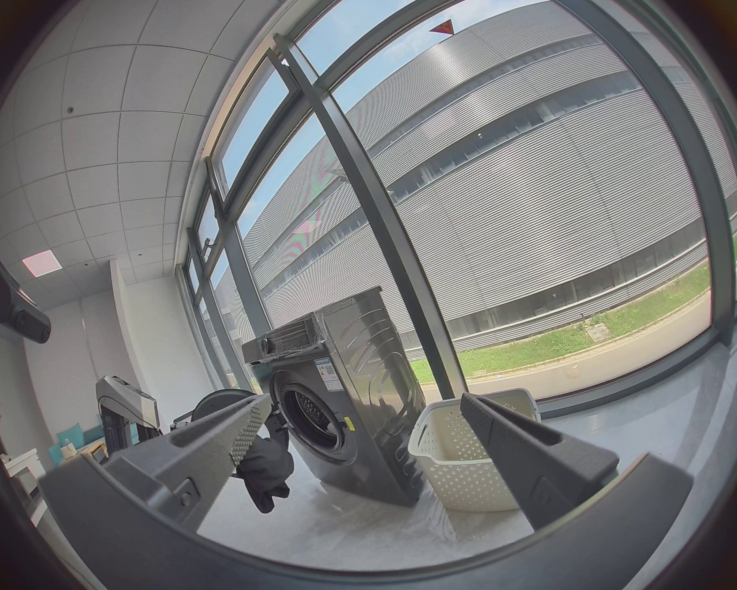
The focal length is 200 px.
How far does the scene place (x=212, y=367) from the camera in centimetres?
333.5

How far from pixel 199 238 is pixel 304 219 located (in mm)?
2695

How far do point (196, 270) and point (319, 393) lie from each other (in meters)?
3.258

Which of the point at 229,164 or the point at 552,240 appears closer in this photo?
the point at 552,240

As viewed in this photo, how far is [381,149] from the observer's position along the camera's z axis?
86.8 cm

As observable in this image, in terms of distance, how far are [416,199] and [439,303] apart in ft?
1.558

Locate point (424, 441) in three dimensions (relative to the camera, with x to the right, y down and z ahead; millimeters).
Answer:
(192, 504, 603)

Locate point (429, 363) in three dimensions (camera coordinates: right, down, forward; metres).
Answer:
(0.260, 0.291, 0.830)

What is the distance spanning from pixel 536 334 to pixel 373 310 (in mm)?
687

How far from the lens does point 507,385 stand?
79.5 cm

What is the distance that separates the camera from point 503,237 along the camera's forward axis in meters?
0.694

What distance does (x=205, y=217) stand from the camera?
7.430 feet

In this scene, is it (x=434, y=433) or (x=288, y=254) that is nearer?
(x=434, y=433)

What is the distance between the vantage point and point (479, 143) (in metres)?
0.638

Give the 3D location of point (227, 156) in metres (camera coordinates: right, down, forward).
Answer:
(-1.506, -1.484, 1.659)

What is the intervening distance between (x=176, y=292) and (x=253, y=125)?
158.01 inches

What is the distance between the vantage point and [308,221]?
122.7cm

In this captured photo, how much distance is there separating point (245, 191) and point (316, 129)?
2.891 ft

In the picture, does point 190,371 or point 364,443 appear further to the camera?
point 190,371

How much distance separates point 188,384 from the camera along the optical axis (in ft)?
10.028

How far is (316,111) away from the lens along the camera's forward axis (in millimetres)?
819

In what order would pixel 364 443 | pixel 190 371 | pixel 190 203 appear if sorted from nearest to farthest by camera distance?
pixel 364 443 → pixel 190 203 → pixel 190 371

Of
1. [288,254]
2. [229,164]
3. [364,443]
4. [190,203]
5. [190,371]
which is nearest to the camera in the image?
[364,443]
